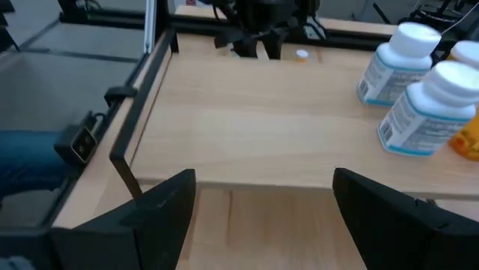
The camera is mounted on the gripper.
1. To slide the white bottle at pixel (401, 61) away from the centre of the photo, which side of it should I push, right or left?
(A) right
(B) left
(B) left
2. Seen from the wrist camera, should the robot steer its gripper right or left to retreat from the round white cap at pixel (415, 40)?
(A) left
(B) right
(A) left
